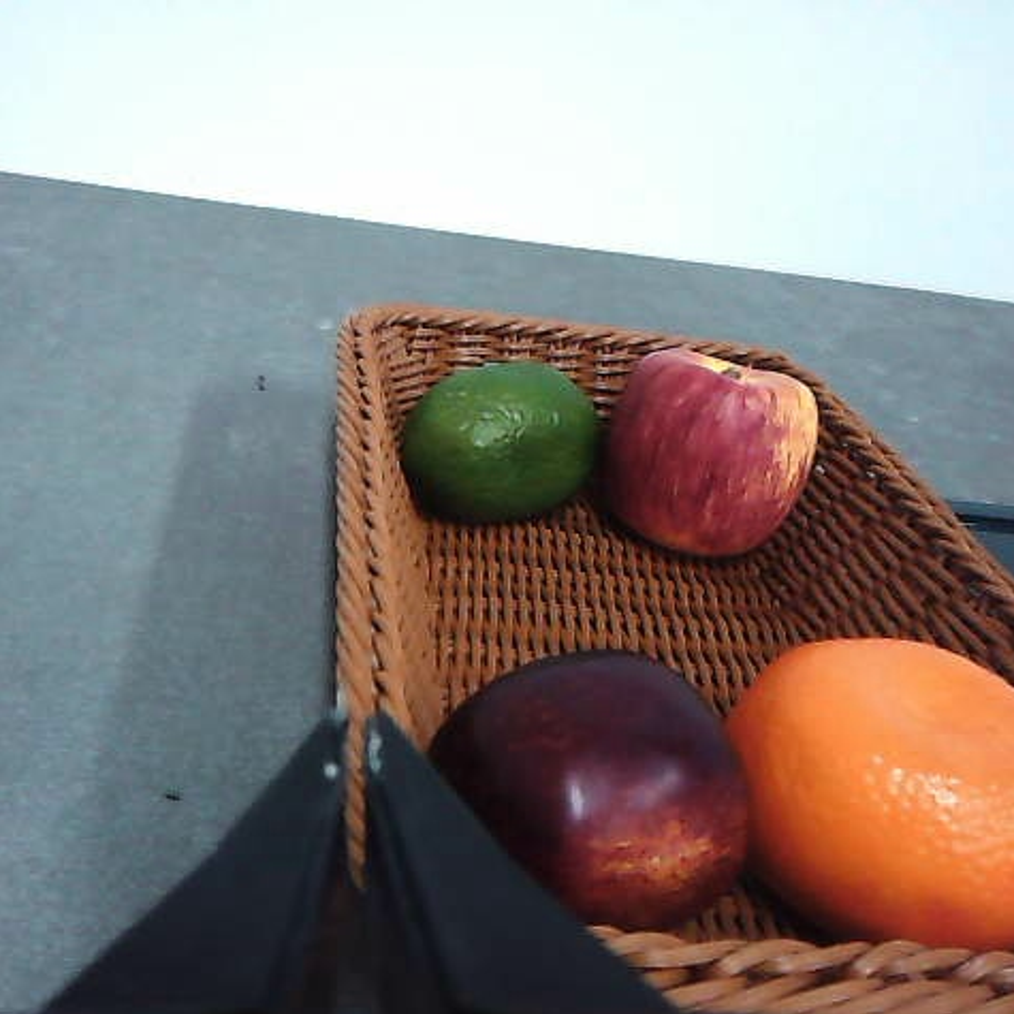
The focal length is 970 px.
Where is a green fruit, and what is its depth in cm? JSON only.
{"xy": [502, 442], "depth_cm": 33.4}
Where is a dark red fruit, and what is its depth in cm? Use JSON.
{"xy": [594, 780], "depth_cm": 19.3}
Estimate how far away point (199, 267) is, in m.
0.598
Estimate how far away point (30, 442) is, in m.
0.397
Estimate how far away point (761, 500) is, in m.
0.334
